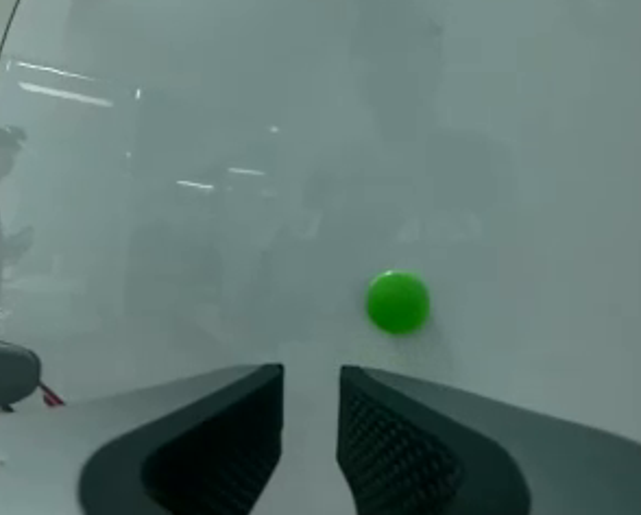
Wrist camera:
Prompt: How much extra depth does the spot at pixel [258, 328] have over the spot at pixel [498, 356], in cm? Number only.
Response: 5.1

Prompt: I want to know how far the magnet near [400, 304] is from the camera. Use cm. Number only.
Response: 15.7

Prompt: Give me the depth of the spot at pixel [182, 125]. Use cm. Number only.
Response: 21.8

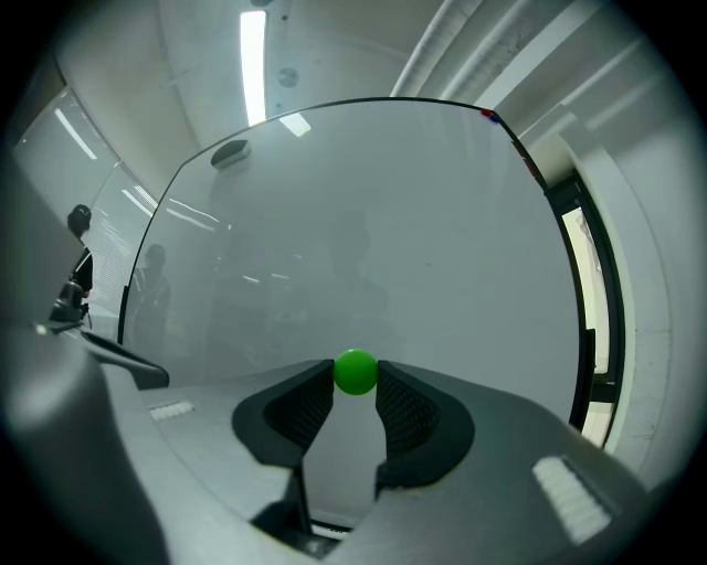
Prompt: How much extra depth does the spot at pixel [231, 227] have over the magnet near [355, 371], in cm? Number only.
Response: 14.5

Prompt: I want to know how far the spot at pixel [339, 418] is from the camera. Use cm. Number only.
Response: 15.4

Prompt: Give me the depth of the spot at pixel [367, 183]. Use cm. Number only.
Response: 22.9

